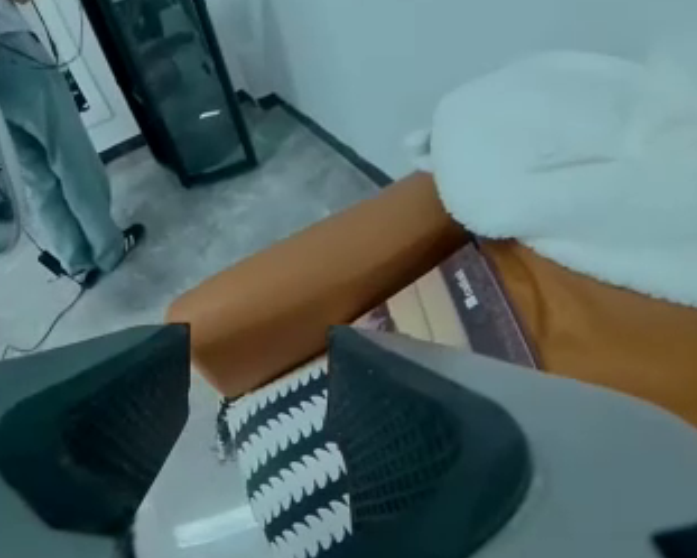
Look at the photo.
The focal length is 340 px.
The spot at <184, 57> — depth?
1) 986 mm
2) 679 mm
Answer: 1
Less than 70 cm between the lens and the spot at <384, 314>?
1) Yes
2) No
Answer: 1
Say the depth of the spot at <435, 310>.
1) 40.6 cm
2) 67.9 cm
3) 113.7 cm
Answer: 1
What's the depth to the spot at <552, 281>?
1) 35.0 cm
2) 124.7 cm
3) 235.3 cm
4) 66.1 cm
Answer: 1
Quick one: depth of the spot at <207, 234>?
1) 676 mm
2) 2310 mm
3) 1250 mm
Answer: 3
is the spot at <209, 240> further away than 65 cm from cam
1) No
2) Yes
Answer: 2
